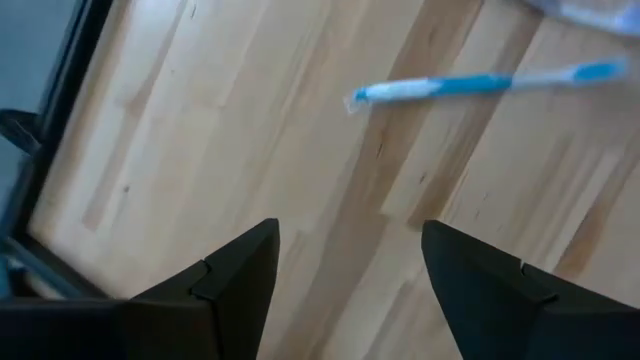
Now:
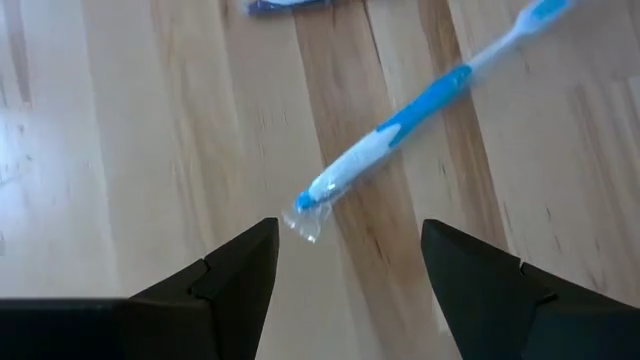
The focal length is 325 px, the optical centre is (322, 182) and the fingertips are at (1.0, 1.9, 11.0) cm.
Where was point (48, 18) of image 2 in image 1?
out of view
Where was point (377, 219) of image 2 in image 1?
[392, 130]
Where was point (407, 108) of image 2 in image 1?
[456, 79]
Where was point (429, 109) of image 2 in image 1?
[468, 88]
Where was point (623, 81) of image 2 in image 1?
[600, 151]
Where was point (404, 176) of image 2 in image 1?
[424, 118]
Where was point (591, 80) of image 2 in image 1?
[581, 138]
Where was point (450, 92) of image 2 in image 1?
[488, 86]
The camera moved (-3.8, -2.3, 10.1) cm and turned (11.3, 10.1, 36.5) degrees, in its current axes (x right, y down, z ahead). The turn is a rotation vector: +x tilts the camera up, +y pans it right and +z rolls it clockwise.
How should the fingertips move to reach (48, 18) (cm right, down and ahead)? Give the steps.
Match in image 1: out of view, so can't triangulate
Depth ≈ 20.9 cm
Right of the camera ≈ -17.8 cm
Down from the camera ≈ -10.7 cm
Offset = (right, down, depth) - fingertips = (-17.8, -10.7, 20.9) - (1.0, 1.9, 11.0) = (-18.8, -12.6, 9.9) cm
If I closed now, would that point be between the fingertips? no
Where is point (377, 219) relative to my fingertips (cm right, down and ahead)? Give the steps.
Match in image 1: (392, 130)
Lens distortion: small
With the camera's turn undone = (392, 130) rotated by (-11.3, -10.1, -36.5) degrees = (313, 178)
Disparity in x = 313 - 377 = -64 px
Pixels from centre = 313 - 322 = -9 px
Depth = (focal length · move right - pixels from centre · move ahead) / disparity = (325 · (-3.8) - (-9) · 10.1) / (-64) = (-1235 - (-90.9)) / (-64) = -1144.1 / (-64) = 17.9 cm
Right of the camera = (x - centre x) · depth / focal length = (377 - 322) · 17.9 / 325 = 3.0 cm
Down from the camera = (y - centre y) · depth / focal length = (219 - 182) · 17.9 / 325 = 2.0 cm
Offset = (right, down, depth) - fingertips = (3.0, 2.0, 17.9) - (1.0, 1.9, 11.0) = (2.0, 0.1, 6.9) cm
If I closed now, would that point be between the fingertips? no
